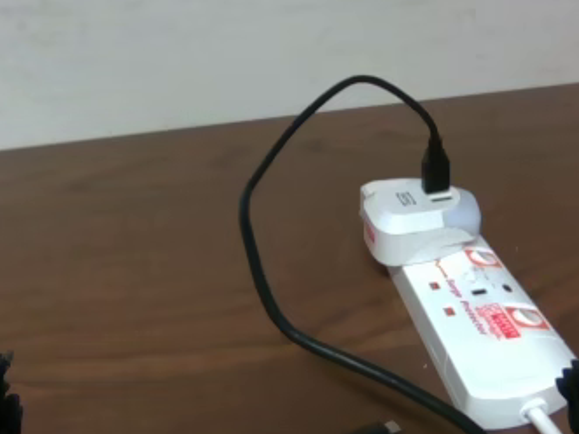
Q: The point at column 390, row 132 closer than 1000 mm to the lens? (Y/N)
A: Y
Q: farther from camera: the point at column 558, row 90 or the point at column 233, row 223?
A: The point at column 558, row 90
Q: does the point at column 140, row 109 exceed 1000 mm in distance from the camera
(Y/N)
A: N
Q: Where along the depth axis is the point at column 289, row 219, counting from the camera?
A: ~455 mm
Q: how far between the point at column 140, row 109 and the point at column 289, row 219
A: ~243 mm
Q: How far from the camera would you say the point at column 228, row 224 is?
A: ~453 mm
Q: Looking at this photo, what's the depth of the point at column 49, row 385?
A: ~323 mm
